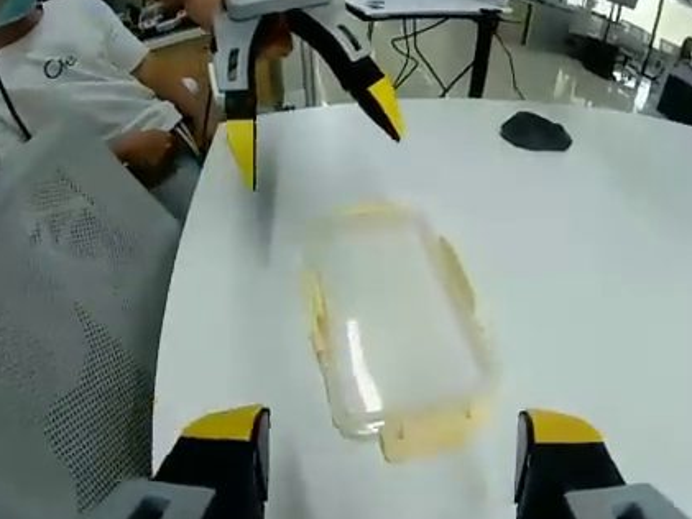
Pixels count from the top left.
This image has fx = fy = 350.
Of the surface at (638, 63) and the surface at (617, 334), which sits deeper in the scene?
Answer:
surface at (638, 63)
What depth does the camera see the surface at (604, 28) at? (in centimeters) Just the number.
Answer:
292.5
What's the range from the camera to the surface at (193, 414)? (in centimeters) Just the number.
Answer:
19.8
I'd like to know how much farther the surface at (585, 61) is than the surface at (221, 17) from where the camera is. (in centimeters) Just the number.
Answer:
296.2
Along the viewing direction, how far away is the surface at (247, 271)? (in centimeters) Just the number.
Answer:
27.7
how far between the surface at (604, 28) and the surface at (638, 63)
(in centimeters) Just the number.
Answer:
68.8
